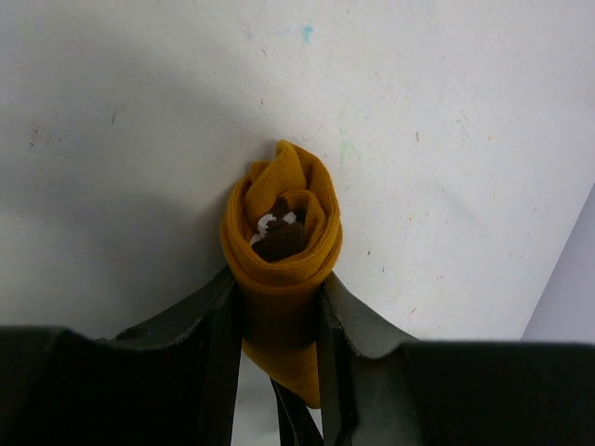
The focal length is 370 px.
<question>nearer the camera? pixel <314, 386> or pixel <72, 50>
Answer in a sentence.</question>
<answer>Between pixel <314, 386> and pixel <72, 50>, the one that comes first in depth is pixel <72, 50>.</answer>
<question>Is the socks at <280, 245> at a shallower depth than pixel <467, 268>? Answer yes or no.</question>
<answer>yes</answer>
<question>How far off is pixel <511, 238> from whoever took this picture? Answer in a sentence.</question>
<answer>Seen from the camera, pixel <511, 238> lies at a depth of 16.2 inches.</answer>
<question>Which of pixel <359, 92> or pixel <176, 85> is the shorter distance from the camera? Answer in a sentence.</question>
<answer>Pixel <359, 92> and pixel <176, 85> differ in depth, and the closer of them is pixel <176, 85>.</answer>
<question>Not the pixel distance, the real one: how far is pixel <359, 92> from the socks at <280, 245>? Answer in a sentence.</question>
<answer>The distance separating pixel <359, 92> and the socks at <280, 245> is roughly 3.4 inches.</answer>
